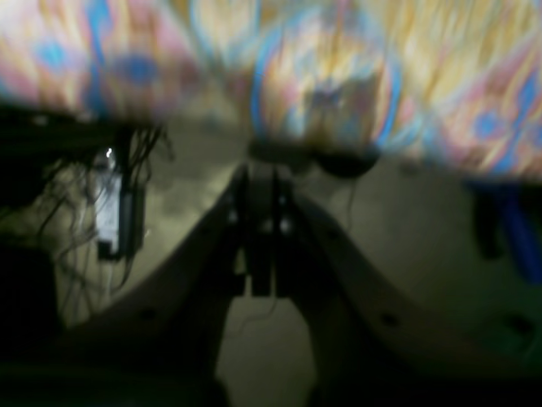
> Estimate the distance from the camera to point 215,63.
16.8 centimeters.
> Estimate the distance from the camera to point 344,87.
17.9 centimeters.
> Estimate the distance from the camera to point 164,83.
16.6 centimeters.
> Estimate the distance from the camera to point 161,284.
6.6 centimeters.
